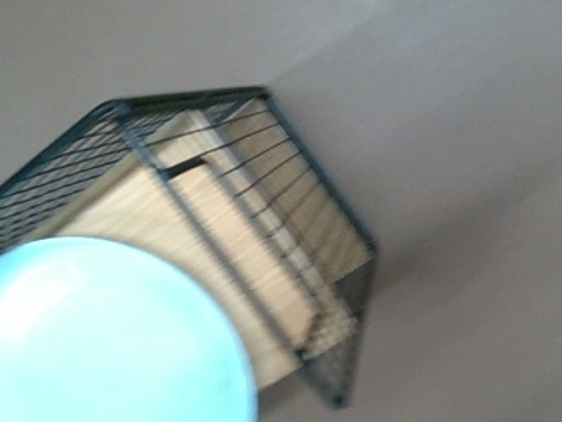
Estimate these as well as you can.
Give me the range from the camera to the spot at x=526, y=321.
473 millimeters
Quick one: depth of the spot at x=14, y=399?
377 millimeters
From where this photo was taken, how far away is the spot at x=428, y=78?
448 millimeters
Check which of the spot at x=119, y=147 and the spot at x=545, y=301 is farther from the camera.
the spot at x=545, y=301
